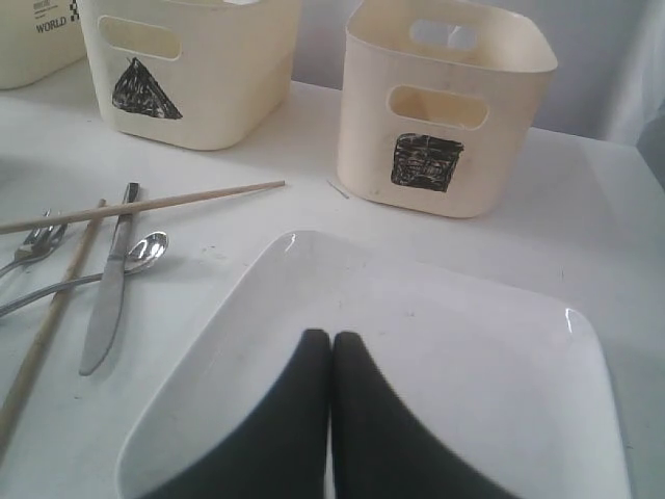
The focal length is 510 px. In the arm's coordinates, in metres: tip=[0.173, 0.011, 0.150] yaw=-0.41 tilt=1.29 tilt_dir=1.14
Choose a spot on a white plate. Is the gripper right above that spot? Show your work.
White plate: pixel (468, 355)
Spot straight below the gripper: below the picture
Gap right in the picture ≈ 0.104 m
Gap up in the picture ≈ 0.147 m
Picture right, in the arm's axes = (cos(yaw), sin(yaw)) = (cos(-0.41), sin(-0.41)) = (0.917, -0.399)
Picture up, in the arm's axes = (-sin(yaw), cos(yaw)) = (0.399, 0.917)
Move = gap right * picture right + gap up * picture up = 0.104 * (0.917, -0.399) + 0.147 * (0.399, 0.917) = (0.154, 0.093) m
New position = tip + move = (0.173, 0.011) + (0.154, 0.093) = (0.327, 0.104) m
Distance to move = sqrt(0.154^2 + 0.093^2) = 0.180 m
Lined up (within 0.02 m)? 0.180 >= 0.02, so no
